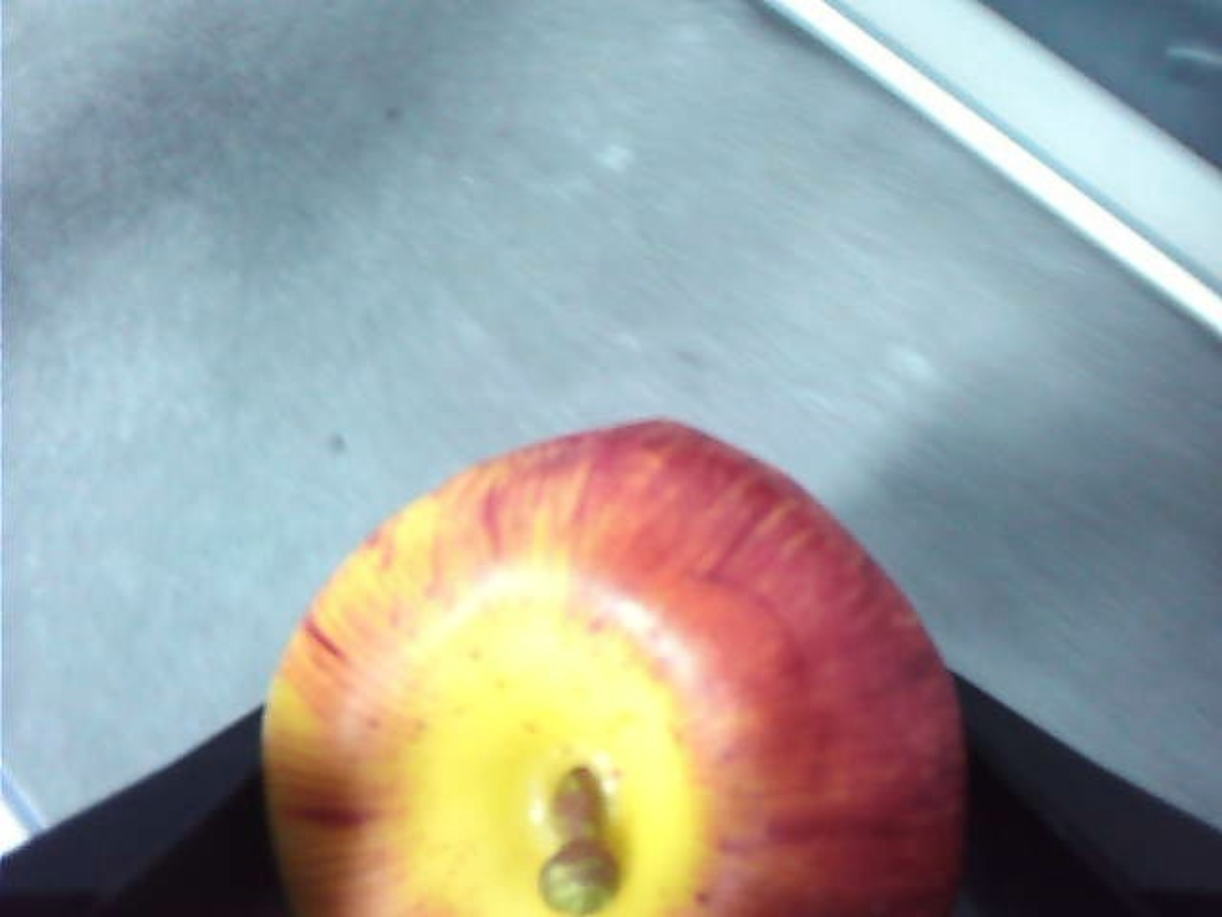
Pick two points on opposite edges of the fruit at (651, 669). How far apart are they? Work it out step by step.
Physical size ≈ 6.3 cm
Endpoints: (279, 669), (944, 669)
Apparent size = 944 - 279 = 665 px
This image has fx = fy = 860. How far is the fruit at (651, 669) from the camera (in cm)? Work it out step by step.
Depth = focal length * physical size / apparent size = 860 * 6.3 / 665 = 8.1 cm
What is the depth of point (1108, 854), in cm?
7.0
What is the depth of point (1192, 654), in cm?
24.1
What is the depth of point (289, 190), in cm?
30.9
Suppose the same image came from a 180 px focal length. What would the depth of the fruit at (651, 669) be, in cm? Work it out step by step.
Depth = focal length * physical size / apparent size = 180 * 6.3 / 665 = 1.7 cm
